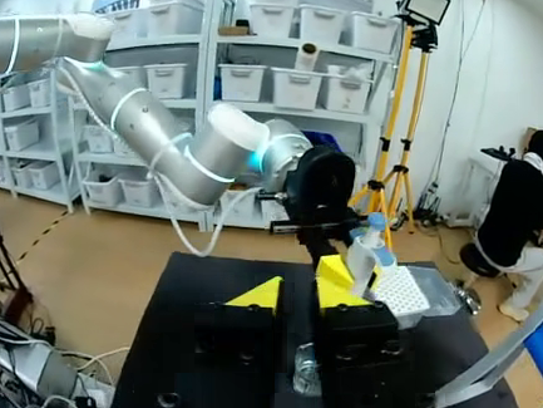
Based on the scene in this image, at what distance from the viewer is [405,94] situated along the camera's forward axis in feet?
6.074

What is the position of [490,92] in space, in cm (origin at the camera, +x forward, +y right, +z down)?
(176.6, 215.2, -107.7)

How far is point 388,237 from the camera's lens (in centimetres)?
156.6

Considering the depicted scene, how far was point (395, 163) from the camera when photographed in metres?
2.125

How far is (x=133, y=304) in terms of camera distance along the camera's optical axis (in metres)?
1.297

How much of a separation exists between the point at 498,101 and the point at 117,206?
12.212ft

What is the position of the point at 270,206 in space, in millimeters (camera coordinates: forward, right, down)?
(1859, -9, 17)

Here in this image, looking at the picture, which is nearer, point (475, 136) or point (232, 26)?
point (232, 26)

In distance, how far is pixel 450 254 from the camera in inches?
72.71

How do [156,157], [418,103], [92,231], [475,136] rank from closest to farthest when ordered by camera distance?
1. [156,157]
2. [418,103]
3. [92,231]
4. [475,136]

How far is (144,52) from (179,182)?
79.52 inches

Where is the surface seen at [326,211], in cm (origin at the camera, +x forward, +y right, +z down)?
(30.3, 6.4, 0.9)

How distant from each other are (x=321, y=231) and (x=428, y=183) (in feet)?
8.076

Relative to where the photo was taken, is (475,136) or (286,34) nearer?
(286,34)

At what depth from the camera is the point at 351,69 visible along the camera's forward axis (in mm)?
1264

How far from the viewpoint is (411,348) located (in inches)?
15.51

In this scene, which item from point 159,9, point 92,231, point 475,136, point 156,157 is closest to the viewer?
point 156,157

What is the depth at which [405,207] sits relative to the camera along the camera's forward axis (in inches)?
88.97

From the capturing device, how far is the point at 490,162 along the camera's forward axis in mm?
1600

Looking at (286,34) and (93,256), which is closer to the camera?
(286,34)

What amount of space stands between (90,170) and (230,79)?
1.582 meters

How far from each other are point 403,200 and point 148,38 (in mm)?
2457
